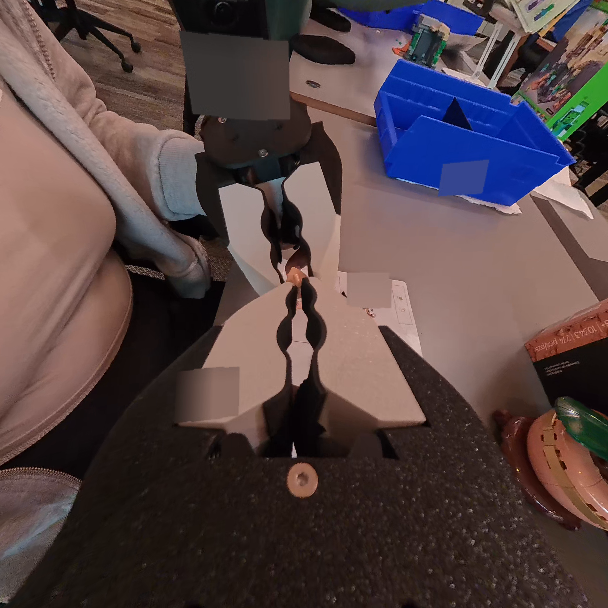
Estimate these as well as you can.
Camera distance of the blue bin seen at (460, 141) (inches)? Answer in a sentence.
In this image, the depth of the blue bin seen at (460, 141) is roughly 15.2 inches.

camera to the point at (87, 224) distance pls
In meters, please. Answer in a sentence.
The camera is separated from the point at (87, 224) by 0.210 meters.

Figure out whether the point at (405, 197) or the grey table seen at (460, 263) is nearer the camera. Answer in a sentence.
Looking at the grey table seen at (460, 263) and the point at (405, 197), the camera sits closer to the grey table seen at (460, 263).

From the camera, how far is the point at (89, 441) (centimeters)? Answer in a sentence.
The camera is separated from the point at (89, 441) by 21.8 centimeters.

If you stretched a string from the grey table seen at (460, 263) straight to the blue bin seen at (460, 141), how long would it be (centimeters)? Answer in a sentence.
The grey table seen at (460, 263) and the blue bin seen at (460, 141) sit about 18.5 centimeters from each other.

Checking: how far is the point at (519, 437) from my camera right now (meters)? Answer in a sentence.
Along the camera's viewing axis, the point at (519, 437) is 0.227 meters out.

